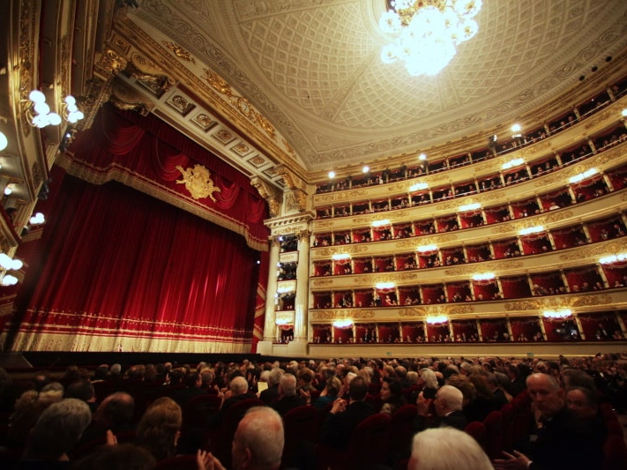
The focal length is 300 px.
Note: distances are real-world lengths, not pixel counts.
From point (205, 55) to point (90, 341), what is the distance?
39.0ft

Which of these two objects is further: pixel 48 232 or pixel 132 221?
pixel 132 221

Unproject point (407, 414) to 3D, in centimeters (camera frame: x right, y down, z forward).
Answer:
(95, 180, 302)

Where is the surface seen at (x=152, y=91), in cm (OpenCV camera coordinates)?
(-607, -543, 1165)

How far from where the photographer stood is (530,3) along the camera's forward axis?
1175 cm

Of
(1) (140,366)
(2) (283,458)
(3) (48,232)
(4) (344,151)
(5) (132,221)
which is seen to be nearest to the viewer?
(2) (283,458)

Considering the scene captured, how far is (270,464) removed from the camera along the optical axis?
1.50 m

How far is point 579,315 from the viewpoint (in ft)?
35.3

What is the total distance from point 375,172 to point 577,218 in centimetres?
960

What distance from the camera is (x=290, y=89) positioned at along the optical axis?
1523cm

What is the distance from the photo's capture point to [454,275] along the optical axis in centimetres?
1365

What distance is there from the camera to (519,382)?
5.03 m

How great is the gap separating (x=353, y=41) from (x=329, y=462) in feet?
51.0

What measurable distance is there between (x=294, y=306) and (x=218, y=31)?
514 inches

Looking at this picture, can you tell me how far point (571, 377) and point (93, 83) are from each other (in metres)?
12.1

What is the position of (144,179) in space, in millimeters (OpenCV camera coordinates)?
(-6463, -2129, 11826)

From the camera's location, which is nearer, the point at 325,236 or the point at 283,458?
the point at 283,458

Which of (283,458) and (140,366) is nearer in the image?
(283,458)

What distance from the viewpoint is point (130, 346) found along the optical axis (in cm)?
1160

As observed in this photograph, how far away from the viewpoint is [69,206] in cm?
1102

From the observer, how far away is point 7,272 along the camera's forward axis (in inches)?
284

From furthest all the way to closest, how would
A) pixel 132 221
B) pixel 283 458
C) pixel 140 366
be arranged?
pixel 132 221, pixel 140 366, pixel 283 458

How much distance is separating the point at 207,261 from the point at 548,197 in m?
16.0
